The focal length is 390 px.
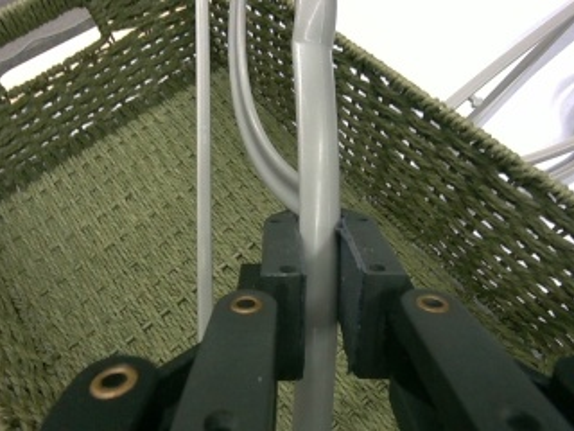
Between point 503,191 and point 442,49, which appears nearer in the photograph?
point 503,191

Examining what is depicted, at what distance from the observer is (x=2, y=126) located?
292 mm

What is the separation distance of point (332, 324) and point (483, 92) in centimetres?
32.4

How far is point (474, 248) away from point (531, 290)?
37 millimetres

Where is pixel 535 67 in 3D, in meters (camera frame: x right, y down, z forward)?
(0.226, -0.135, 0.354)

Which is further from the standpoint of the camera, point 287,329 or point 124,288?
point 124,288

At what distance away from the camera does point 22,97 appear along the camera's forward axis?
28.5cm

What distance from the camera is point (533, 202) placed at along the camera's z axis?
0.605 ft

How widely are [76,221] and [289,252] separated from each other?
0.27 m

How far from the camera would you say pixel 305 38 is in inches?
4.69

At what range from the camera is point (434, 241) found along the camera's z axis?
26.8cm

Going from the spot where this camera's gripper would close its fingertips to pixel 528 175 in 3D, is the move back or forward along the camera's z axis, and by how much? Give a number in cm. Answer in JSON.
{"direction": "forward", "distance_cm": 6.5}

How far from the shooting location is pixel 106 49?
303 millimetres

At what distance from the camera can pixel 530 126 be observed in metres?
0.33

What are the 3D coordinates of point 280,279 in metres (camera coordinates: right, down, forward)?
(-0.001, 0.013, 0.077)

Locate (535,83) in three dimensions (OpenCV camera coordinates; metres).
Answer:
(0.221, -0.117, 0.345)

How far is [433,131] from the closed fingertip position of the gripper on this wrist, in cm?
12.7

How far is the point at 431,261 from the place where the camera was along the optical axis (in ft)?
0.91

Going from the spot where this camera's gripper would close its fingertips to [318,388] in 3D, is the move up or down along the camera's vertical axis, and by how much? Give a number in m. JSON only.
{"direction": "down", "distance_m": 0.036}

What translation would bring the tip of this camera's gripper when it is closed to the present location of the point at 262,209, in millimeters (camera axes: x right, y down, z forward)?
(-28, -11, 187)

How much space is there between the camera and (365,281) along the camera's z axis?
0.255 feet

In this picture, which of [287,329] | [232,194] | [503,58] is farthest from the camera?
[503,58]

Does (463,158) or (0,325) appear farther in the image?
(0,325)

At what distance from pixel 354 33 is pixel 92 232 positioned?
0.30 m

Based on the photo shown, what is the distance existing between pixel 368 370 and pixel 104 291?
0.25m

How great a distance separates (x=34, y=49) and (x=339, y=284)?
17.16 inches

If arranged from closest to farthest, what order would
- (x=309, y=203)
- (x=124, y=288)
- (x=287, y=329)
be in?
(x=287, y=329), (x=309, y=203), (x=124, y=288)
